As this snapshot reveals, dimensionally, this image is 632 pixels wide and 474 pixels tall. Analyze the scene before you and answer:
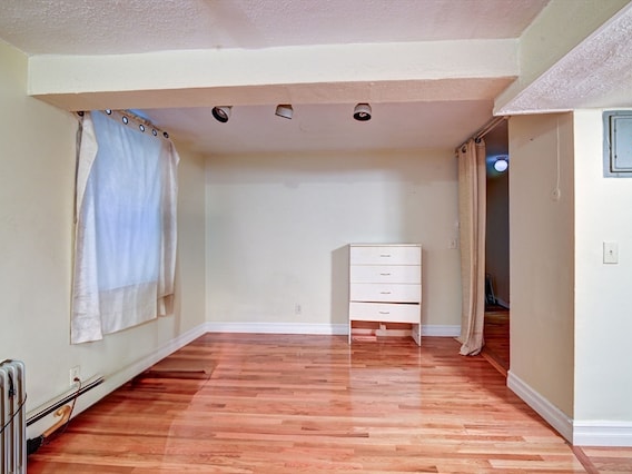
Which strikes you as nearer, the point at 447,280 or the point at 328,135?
the point at 328,135

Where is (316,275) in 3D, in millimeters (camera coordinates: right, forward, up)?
(8, 3766, -476)

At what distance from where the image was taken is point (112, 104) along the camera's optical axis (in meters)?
1.79

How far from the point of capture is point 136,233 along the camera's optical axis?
2484 mm

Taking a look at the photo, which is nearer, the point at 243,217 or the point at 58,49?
the point at 58,49

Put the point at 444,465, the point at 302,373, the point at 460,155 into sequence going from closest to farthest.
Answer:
the point at 444,465 < the point at 302,373 < the point at 460,155

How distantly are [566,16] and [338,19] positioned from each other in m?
0.89

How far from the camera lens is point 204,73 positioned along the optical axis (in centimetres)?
156

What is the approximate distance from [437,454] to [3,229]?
8.36 ft

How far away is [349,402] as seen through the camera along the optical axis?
2168 millimetres

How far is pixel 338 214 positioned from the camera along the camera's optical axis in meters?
3.73

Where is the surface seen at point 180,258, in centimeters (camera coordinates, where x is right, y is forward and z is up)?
(-145, 327, -23)

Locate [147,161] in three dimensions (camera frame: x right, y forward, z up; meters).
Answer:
(-1.44, 2.60, 0.64)

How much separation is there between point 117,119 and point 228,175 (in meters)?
1.61

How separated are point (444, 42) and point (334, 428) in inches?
86.8

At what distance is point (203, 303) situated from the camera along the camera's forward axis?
3784 mm

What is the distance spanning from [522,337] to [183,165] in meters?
3.51

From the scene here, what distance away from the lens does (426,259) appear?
144 inches

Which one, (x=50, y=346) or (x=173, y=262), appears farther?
(x=173, y=262)

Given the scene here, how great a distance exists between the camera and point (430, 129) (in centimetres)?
289

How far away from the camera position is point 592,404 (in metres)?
1.70

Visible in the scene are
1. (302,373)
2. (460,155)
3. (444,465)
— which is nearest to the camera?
(444,465)

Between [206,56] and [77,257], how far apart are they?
149 centimetres
